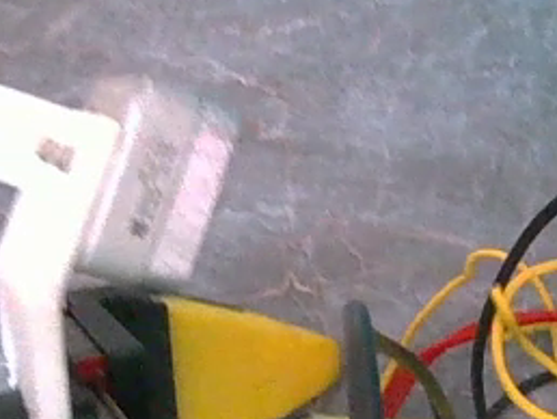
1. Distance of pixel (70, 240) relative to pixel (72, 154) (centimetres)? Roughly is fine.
2 cm
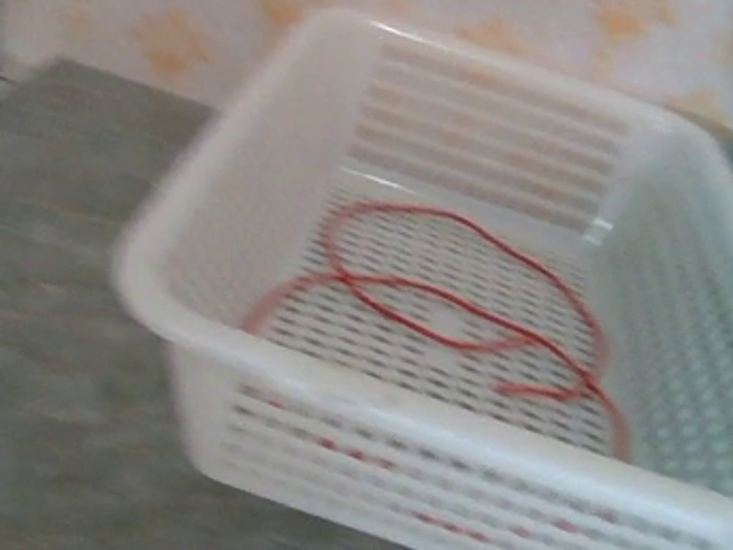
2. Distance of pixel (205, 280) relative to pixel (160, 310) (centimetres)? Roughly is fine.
8 cm
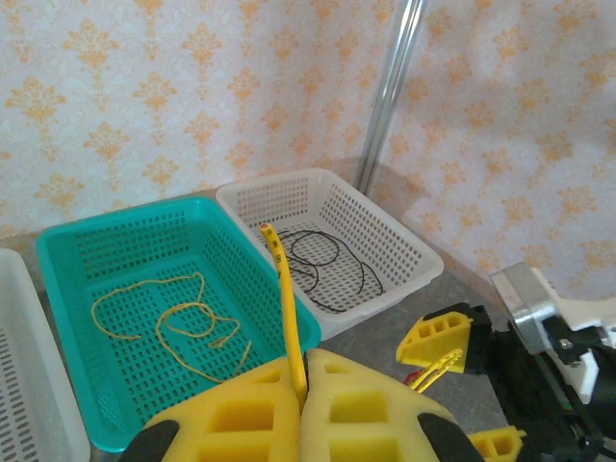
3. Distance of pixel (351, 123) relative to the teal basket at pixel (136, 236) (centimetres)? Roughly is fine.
50 cm
